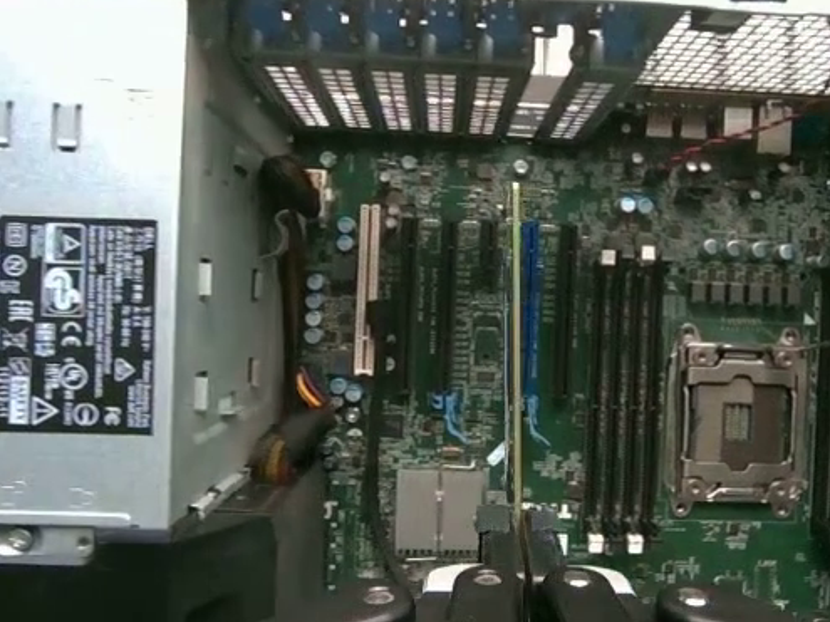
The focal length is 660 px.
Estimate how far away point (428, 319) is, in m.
0.346
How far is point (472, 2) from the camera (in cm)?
21.8
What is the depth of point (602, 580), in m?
0.108
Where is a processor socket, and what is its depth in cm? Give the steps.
Pixel: (738, 413)
Opposite edges: (735, 501), (738, 345)
Apparent span = sqrt((738 - 735)^2 + (501 - 345)^2) = 156 px
Actual span: about 8.3 cm
Depth = focal length * actual span / apparent span = 660 * 8.3 / 156 = 35.1 cm
